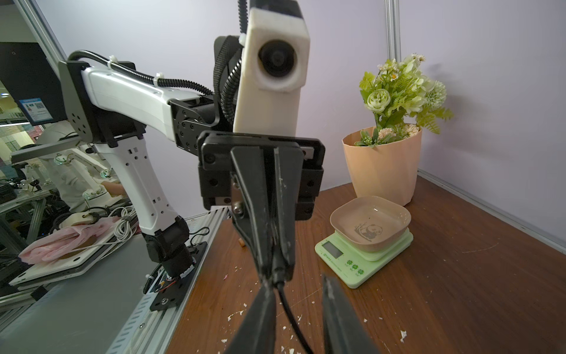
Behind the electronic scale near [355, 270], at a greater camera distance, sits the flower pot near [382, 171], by 10.6 centimetres.
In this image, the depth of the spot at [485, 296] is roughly 29.8 centimetres.
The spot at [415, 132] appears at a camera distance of 46.2 centimetres.
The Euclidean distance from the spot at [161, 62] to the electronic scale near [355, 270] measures 74.5 centimetres.
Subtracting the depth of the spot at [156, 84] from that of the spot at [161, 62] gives 32.5 centimetres.
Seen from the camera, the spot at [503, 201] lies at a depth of 44.1 centimetres.
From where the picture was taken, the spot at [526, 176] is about 38.6 centimetres away.
